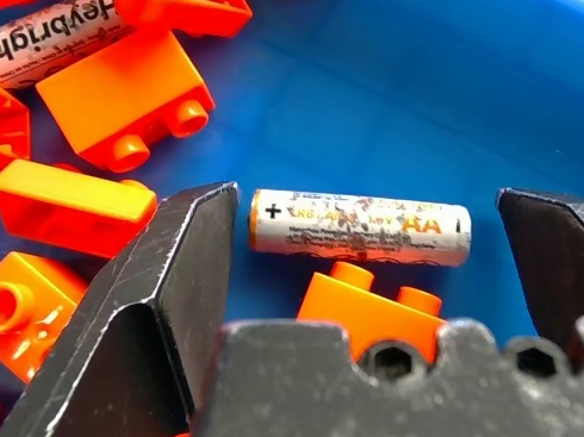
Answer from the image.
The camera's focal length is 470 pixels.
will need to grip the battery located at (343, 226), how wide is it
(a) 82 millimeters
(b) 26 millimeters
(c) 46 millimeters
(d) 15 millimeters
d

I want to know how far the battery located at (343, 226) is from the camera.
(a) 104 millimeters
(b) 63 millimeters
a

The battery located at (343, 226) — how long is it?
(a) 32 millimeters
(b) 75 millimeters
(c) 49 millimeters
c

